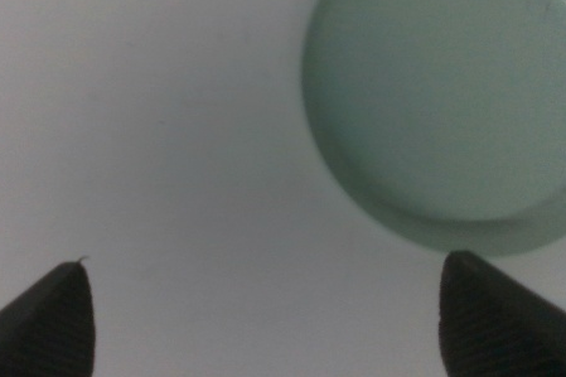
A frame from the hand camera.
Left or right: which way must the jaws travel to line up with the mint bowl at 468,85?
Right
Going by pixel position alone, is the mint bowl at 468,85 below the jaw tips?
No
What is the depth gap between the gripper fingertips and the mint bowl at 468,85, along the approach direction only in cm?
19.7 cm
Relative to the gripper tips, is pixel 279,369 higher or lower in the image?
Lower
